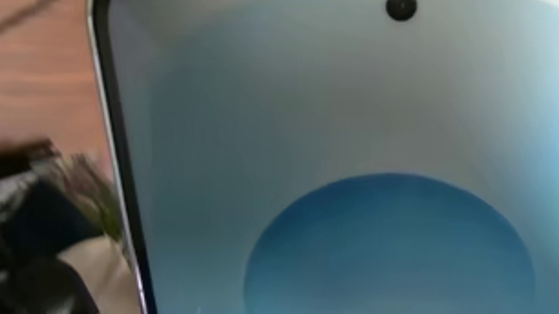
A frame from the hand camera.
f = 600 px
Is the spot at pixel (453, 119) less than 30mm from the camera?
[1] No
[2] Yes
1

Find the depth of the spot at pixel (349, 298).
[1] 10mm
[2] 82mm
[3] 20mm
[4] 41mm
2

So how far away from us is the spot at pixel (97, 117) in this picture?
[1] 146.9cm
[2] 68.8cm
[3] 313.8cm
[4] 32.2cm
2

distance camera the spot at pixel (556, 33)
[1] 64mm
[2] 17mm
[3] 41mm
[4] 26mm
1

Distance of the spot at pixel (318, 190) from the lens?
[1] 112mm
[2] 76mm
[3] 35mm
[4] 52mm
2

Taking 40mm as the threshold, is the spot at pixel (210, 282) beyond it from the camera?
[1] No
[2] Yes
2

